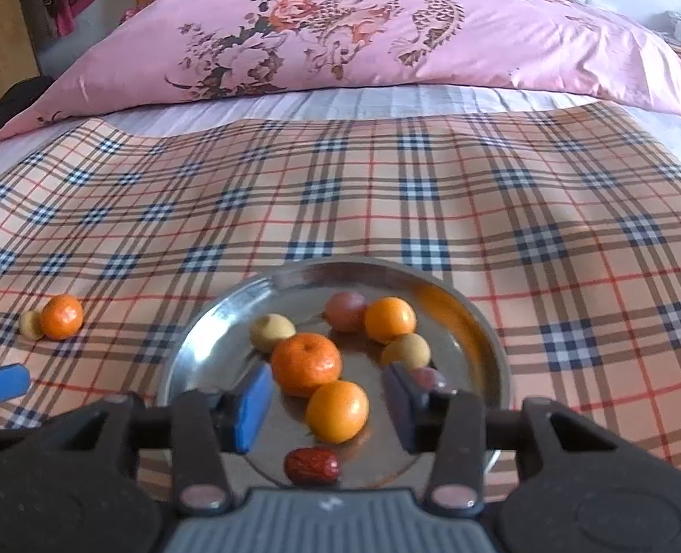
Seen from the camera, the plate at (482,346) lies at a depth of 258 millimeters.
The distance from the plate at (482,346) to the spot at (93,7) is 2559 millimeters.
The camera's distance to the spot at (78,51) comes out to 1874 millimeters.
From the viewpoint of this photo, the spot at (93,7) is 1716 millimeters away.
Between the spot at (355,312) and the spot at (190,0), the one that comes first in depth is the spot at (355,312).
Along the camera's viewing axis, the spot at (127,31) is 734 millimeters out.
